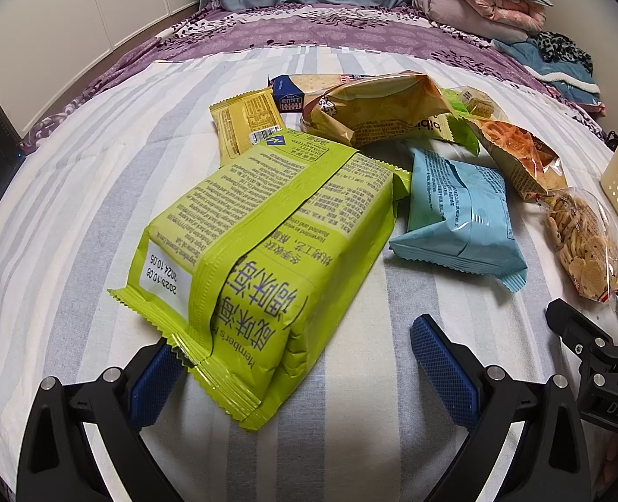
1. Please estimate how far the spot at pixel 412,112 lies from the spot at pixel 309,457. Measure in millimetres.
The Euclidean distance from the spot at pixel 412,112 to the spot at pixel 309,457 measures 183 mm.
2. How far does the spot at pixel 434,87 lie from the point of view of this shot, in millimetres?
The camera sees the spot at pixel 434,87 at a depth of 118 mm.
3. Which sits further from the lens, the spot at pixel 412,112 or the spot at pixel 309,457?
When the spot at pixel 309,457 and the spot at pixel 412,112 are compared by camera distance, the farther is the spot at pixel 412,112.
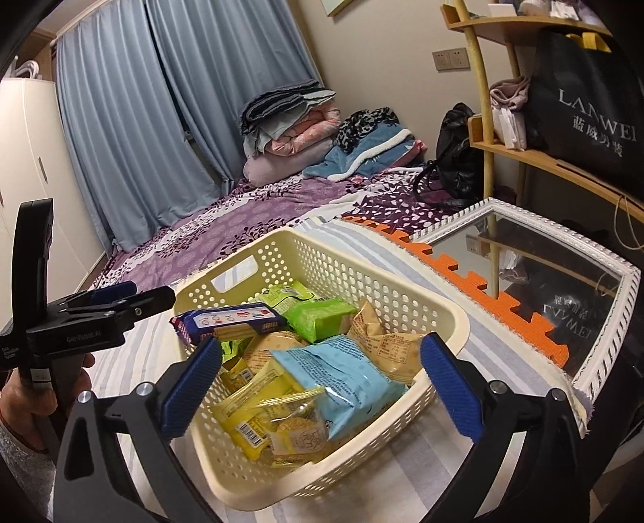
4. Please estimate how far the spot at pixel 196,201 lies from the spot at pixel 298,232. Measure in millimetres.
The Euclidean distance from the spot at pixel 196,201 to the spot at pixel 298,232 measures 1414 mm.
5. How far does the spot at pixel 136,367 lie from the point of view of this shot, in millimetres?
The camera sees the spot at pixel 136,367 at a depth of 338 mm.
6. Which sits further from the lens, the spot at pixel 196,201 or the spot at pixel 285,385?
When the spot at pixel 285,385 and the spot at pixel 196,201 are compared by camera distance, the farther is the spot at pixel 196,201.
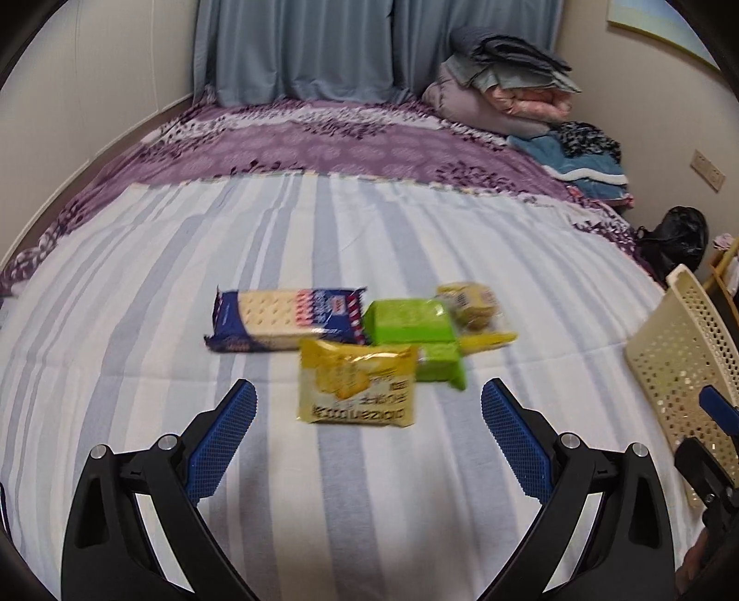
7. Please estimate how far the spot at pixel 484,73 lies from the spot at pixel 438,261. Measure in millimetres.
The Euclidean distance from the spot at pixel 484,73 to the spot at pixel 438,261 measures 1132 mm.
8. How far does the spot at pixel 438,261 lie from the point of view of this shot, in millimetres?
The camera sees the spot at pixel 438,261 at a depth of 290 mm.
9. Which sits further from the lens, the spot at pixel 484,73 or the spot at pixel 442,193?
When the spot at pixel 442,193 and the spot at pixel 484,73 are compared by camera distance, the farther is the spot at pixel 484,73.
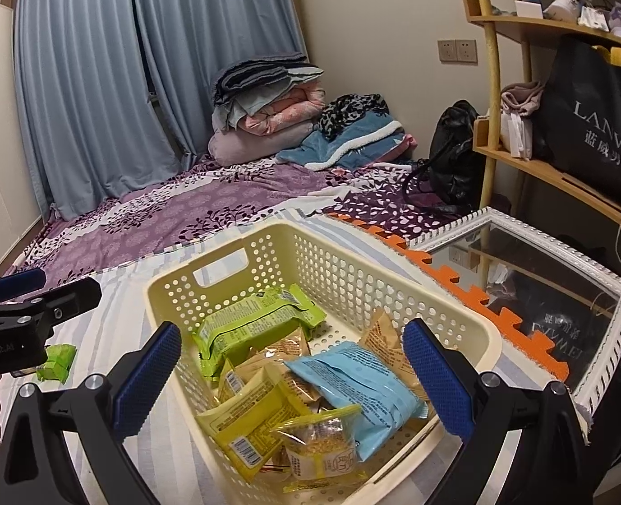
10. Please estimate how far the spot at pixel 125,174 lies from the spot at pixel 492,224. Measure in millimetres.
The Euclidean distance from the spot at pixel 125,174 to the spot at pixel 492,224 measures 1697 mm.
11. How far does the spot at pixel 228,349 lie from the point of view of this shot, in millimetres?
The camera sees the spot at pixel 228,349 at a depth of 258 mm.
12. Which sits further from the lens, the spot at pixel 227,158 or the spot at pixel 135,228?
When the spot at pixel 135,228 and the spot at pixel 227,158 are compared by camera distance, the farther is the spot at pixel 227,158.
